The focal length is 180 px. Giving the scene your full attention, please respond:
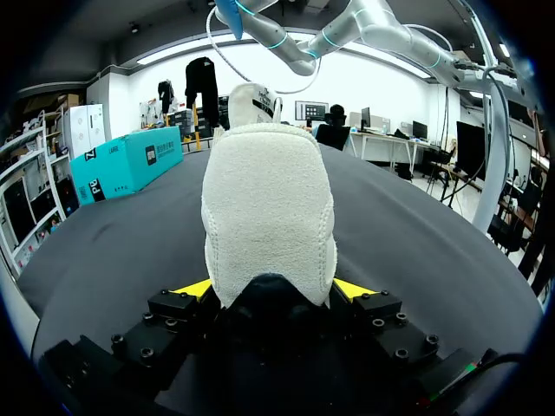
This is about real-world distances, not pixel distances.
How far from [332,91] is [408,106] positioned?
79.67 inches

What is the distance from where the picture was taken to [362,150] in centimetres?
300.2

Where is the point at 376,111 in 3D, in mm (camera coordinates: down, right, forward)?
(-2089, 2078, 2942)

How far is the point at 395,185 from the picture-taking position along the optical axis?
33.8 cm

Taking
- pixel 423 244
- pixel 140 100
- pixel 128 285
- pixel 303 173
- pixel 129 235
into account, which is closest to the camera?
pixel 303 173

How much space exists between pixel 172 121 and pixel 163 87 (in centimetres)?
62.4

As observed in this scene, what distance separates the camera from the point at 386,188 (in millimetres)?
323

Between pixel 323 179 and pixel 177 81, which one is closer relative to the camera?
pixel 323 179

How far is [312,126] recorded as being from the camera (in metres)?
2.751

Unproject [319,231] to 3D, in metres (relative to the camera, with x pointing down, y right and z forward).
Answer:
(0.007, 0.017, 0.069)

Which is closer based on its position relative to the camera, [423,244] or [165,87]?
[423,244]

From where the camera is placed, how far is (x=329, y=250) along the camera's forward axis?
74 millimetres

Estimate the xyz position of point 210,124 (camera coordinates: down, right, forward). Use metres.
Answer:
(-1.191, -0.887, 2.158)

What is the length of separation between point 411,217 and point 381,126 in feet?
12.557

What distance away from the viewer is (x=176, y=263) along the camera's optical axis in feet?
0.538

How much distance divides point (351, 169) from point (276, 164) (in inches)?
17.24

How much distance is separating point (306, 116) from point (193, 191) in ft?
10.072

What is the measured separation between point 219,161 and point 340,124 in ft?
7.717

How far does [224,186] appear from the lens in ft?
0.217

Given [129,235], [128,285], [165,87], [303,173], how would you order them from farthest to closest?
[165,87] → [129,235] → [128,285] → [303,173]

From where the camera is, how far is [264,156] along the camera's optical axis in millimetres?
64

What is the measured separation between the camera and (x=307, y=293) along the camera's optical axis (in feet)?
0.236

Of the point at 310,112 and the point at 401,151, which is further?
the point at 401,151
